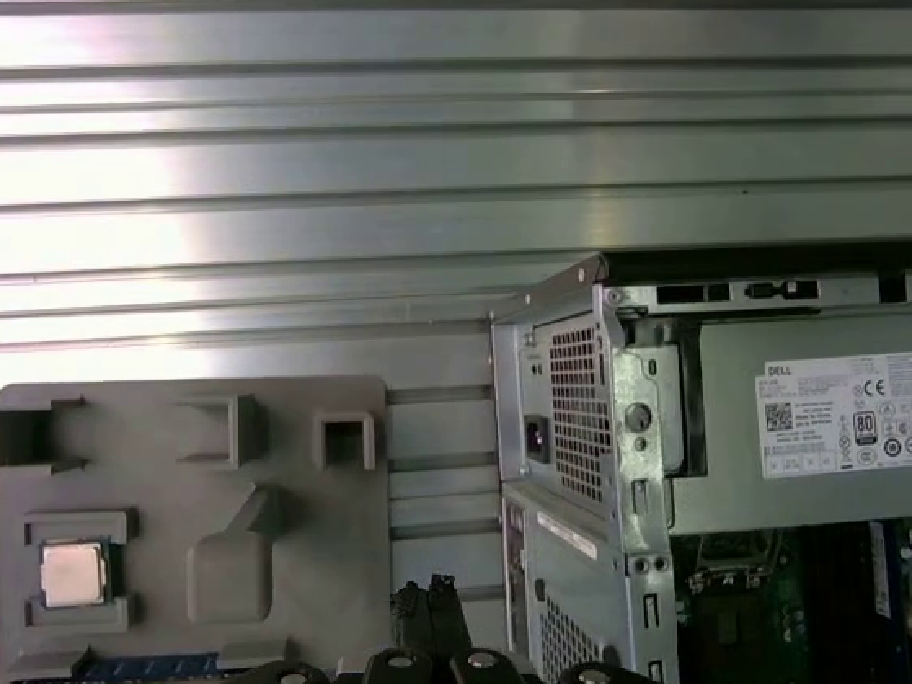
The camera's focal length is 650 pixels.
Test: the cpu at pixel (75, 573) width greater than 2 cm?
yes
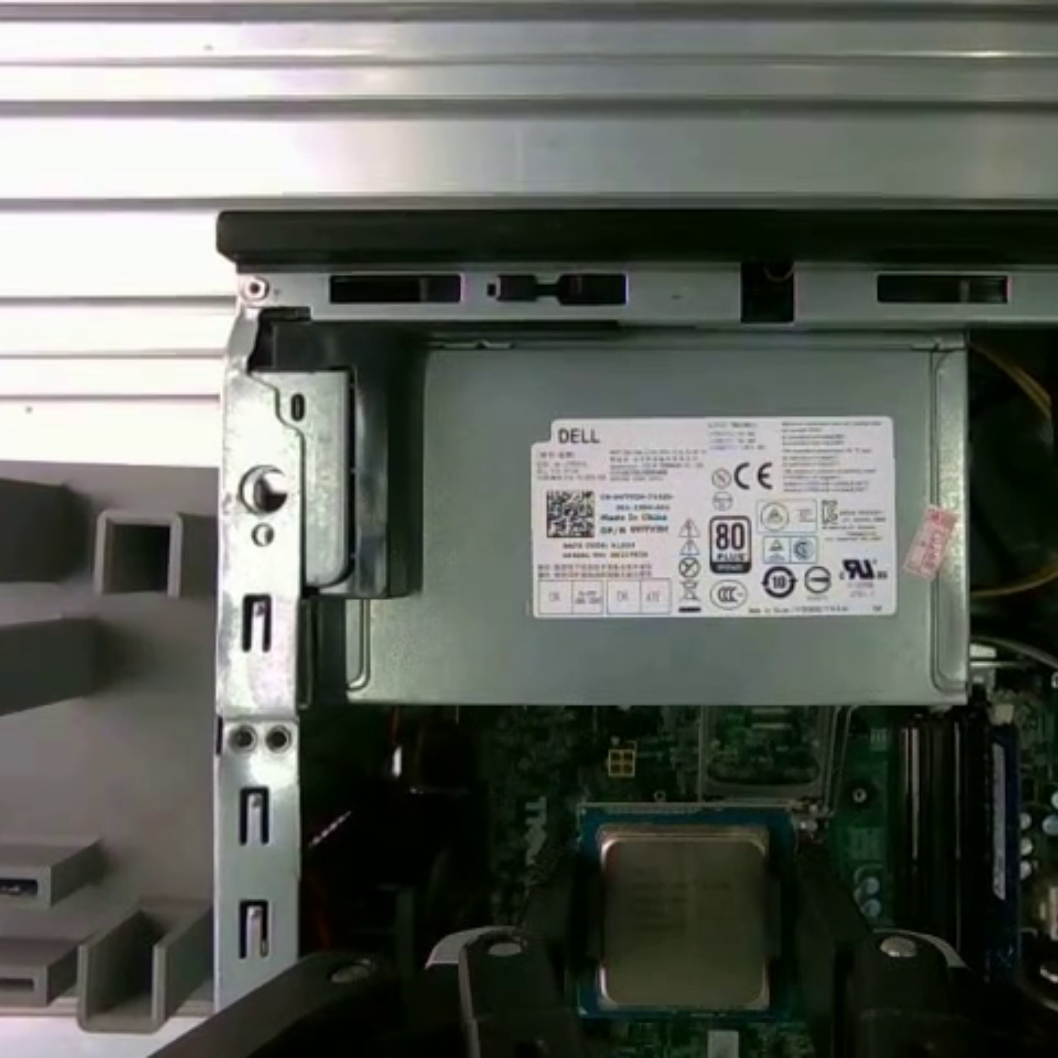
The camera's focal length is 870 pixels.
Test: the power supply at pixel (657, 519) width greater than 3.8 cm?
yes
